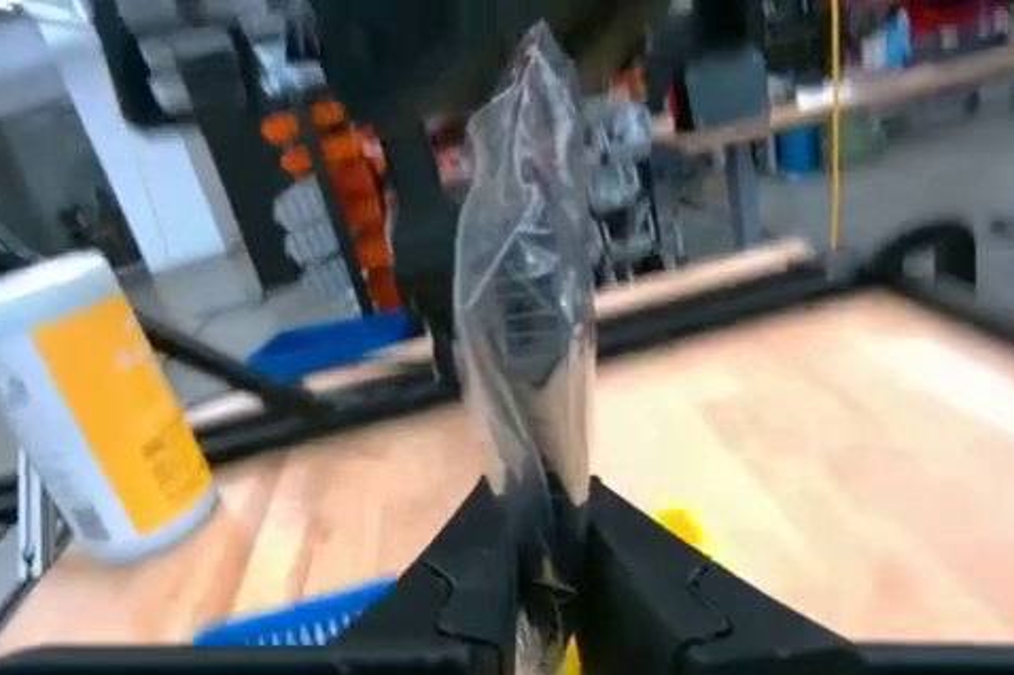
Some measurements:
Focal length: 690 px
[request] To make the centring error on the cylinder @ <47, 330> worse, should the camera be rotated right or left?
[reply] right
[request] Which way should the camera pan to bring the blue tray @ <310, 622> to the middle of the frame: left or right?
[reply] left
